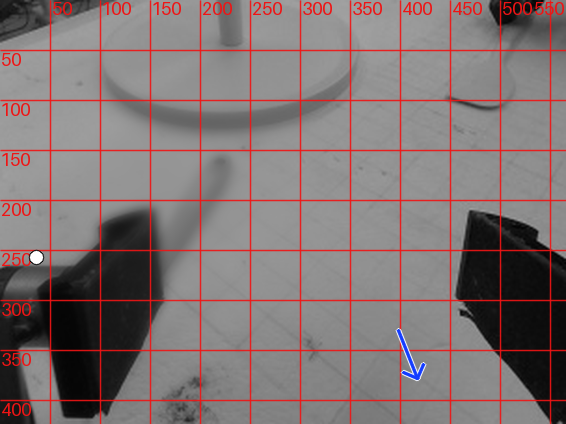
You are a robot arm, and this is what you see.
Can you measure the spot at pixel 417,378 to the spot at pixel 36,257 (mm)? 189
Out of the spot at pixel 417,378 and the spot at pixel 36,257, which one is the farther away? spot at pixel 36,257
